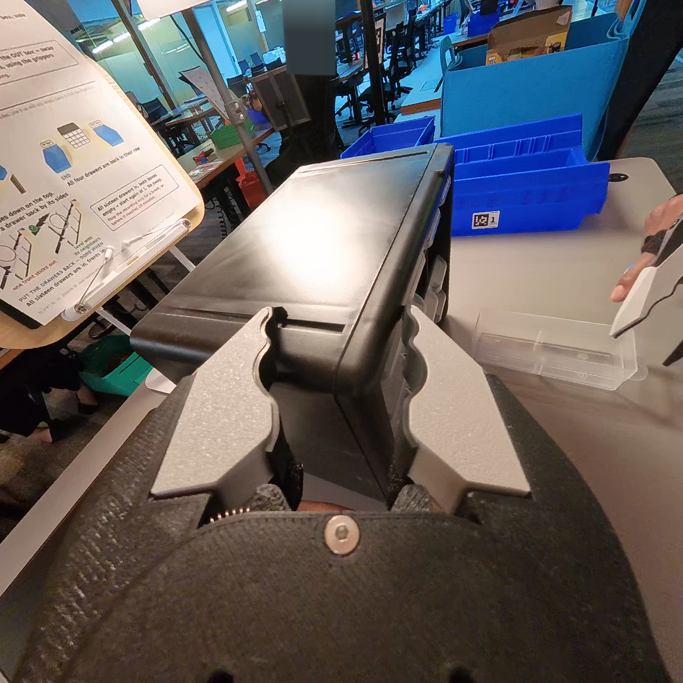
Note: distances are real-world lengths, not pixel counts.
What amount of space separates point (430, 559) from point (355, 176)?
0.888 feet

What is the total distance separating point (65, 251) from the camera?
339 millimetres

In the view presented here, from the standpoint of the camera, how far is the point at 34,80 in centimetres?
32.2

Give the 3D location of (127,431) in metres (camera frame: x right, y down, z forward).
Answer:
(-0.306, 0.128, 0.410)

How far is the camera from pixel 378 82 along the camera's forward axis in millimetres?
1304

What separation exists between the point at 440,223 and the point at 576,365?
0.210m

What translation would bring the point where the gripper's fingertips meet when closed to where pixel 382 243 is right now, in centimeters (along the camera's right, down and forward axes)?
(2.5, -4.3, 2.1)

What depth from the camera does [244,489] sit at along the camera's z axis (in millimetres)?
67

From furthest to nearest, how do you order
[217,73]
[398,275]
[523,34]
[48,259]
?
[523,34]
[217,73]
[48,259]
[398,275]

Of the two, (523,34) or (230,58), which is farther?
(230,58)

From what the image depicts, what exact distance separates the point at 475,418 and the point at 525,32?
1.210 meters

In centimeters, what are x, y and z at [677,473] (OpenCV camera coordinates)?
(27.7, 10.9, 23.6)

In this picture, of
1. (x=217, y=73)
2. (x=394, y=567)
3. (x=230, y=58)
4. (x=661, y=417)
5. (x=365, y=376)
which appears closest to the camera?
(x=394, y=567)

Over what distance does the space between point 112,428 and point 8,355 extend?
111.2 centimetres

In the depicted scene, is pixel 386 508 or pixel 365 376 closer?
pixel 365 376

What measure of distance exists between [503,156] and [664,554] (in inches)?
25.22

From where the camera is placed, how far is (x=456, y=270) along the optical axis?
1.528 ft

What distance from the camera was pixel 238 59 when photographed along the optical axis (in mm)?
4955

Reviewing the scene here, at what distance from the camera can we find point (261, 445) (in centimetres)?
7.0

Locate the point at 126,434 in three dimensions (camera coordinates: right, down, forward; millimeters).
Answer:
(-306, 132, 407)

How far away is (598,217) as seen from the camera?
0.465 meters

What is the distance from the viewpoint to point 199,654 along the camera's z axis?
0.038 m

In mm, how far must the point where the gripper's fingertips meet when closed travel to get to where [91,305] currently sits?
365

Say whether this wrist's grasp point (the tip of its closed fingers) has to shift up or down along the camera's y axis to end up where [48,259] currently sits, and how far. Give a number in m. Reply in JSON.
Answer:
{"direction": "up", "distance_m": 0.078}

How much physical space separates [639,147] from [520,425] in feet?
11.261

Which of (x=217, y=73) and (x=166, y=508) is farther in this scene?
(x=217, y=73)

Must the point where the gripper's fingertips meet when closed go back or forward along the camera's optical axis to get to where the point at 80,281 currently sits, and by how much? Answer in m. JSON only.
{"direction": "forward", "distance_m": 0.197}
